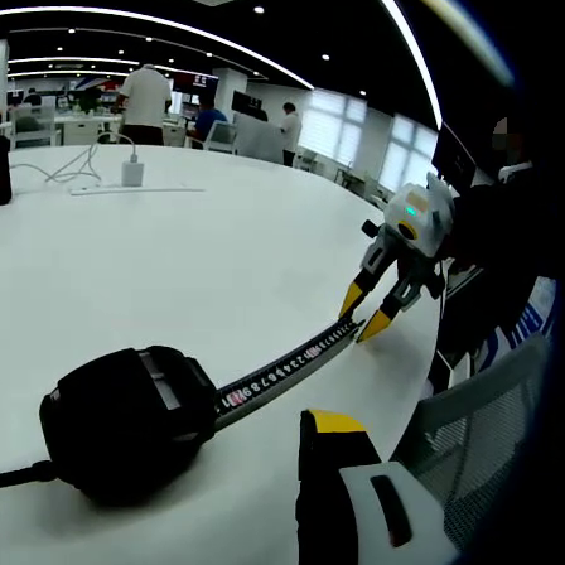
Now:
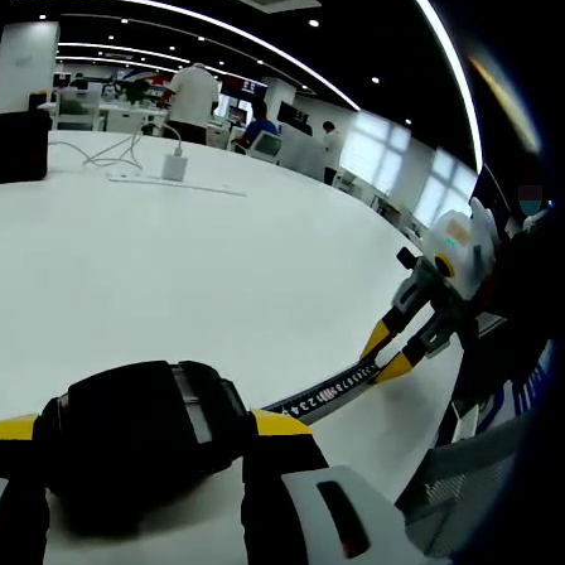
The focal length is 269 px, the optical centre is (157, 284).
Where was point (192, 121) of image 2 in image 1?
[147, 123]
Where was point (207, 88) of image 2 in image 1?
[158, 88]
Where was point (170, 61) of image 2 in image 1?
[120, 65]
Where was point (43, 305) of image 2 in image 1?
[26, 320]
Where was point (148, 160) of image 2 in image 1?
[106, 170]
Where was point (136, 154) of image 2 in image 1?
[94, 165]
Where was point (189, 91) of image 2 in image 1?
[141, 93]
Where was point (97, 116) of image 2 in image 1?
[54, 130]
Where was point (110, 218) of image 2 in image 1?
[76, 231]
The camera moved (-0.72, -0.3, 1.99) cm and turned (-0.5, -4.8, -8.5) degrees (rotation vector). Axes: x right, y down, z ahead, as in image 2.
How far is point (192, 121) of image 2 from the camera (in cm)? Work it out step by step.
Same point in image 1: (147, 123)
Lens distortion: too large to triangulate
Depth ≈ 224.9 cm
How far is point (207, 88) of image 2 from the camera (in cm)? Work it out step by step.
Same point in image 1: (158, 88)
Lens distortion: too large to triangulate
Depth ≈ 204.1 cm
